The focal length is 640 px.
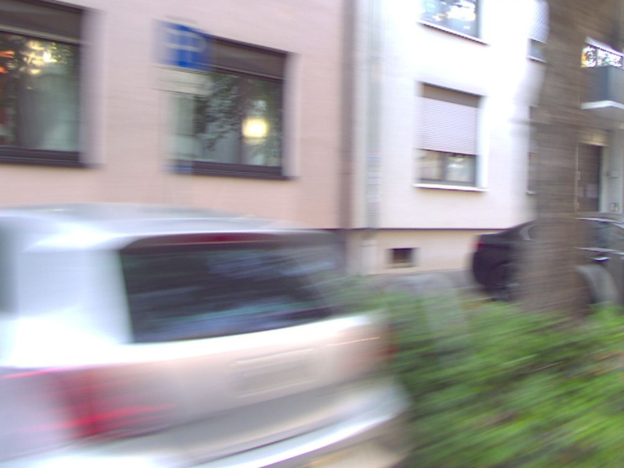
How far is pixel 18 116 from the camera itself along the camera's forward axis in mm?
7659

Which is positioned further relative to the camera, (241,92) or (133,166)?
(241,92)

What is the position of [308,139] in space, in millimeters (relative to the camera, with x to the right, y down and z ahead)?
(-57, -1481, 10278)

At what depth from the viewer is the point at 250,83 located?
995 centimetres

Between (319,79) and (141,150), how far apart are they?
3.32 meters

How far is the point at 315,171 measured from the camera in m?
10.3

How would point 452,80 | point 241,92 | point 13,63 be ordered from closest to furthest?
point 13,63, point 241,92, point 452,80

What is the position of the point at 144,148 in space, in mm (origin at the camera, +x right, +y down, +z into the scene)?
(-2225, -1106, 8513)

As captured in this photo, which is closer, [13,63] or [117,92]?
[13,63]

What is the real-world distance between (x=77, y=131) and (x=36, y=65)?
3.16 ft

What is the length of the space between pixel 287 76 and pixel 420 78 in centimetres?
312

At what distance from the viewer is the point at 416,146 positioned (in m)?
11.9

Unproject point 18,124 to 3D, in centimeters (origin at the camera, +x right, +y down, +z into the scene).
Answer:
(-351, -126, 764)

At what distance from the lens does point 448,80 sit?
12490 millimetres

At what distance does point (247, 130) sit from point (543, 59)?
20.4 ft

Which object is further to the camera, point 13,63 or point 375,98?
point 375,98

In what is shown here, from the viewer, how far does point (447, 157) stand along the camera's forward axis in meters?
12.7

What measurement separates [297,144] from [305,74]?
1.08 m

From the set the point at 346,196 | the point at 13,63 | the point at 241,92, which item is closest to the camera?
the point at 13,63

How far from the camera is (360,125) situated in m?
11.0

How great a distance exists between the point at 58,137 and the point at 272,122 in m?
3.53

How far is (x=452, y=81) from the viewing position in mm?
12523

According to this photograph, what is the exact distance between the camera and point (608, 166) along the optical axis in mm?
18081
